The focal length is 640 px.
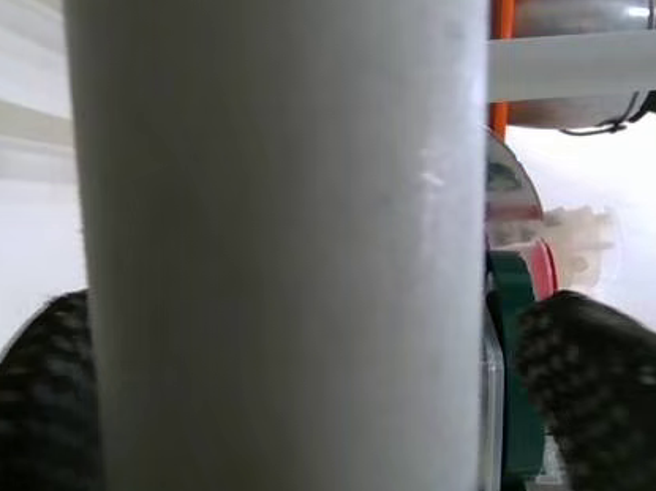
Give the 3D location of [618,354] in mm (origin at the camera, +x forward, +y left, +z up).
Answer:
(79, -35, -13)

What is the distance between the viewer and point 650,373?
75 mm

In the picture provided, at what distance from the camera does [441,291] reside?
59 millimetres

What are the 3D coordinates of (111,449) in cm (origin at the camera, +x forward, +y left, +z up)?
(6.2, 2.2, -2.1)

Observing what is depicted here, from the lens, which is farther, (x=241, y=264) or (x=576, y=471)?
(x=576, y=471)

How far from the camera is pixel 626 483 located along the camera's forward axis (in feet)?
0.236

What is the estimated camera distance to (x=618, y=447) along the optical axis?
74mm

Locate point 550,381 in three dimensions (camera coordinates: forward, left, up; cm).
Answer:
(9.0, -3.1, -1.9)

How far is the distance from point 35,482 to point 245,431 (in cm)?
2.5

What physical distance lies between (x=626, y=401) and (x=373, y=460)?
0.035m

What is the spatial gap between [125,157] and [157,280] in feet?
0.037

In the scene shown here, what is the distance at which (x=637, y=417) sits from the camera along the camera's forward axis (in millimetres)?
73

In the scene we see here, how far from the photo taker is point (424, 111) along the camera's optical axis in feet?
0.182

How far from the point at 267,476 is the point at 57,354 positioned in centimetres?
3.3

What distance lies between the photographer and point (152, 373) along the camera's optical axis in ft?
0.184

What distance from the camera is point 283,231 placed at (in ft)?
0.171

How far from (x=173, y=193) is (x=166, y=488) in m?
0.028

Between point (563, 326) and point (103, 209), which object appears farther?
point (563, 326)

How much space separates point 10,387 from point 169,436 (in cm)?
2.3

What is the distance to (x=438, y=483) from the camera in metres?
0.060

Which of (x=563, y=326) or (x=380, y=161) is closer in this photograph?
(x=380, y=161)
